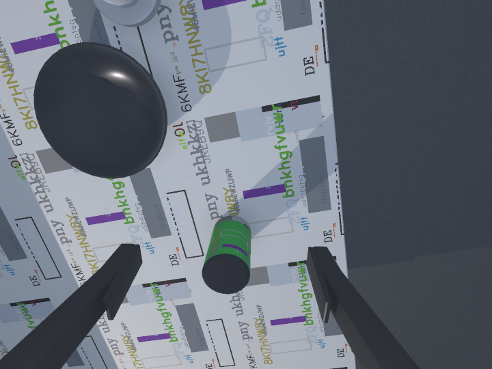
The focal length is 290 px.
finger alignment to the bowl located at (100, 110) = 21.0 centimeters to the left, 1.9 centimeters up.
the can located at (228, 256) z-depth = 37.8 centimeters.
nearest to tool tip (the point at (44, 38) vs the point at (128, 60)) = The point at (128, 60).
jaw tips to the bowl located at (100, 110) forward along the gripper's pointing direction = 32.2 centimeters.
fingertips to the point at (215, 44) along approach axis = 32.7 centimeters.
pre-approach fingertip alignment for the point at (215, 44) = 3.3 centimeters to the left, 10.8 centimeters up.
